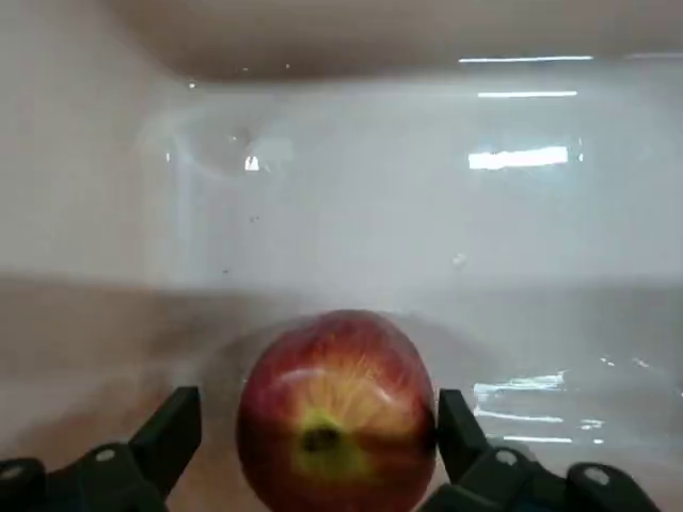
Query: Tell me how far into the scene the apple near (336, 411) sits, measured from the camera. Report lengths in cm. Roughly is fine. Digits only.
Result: 13
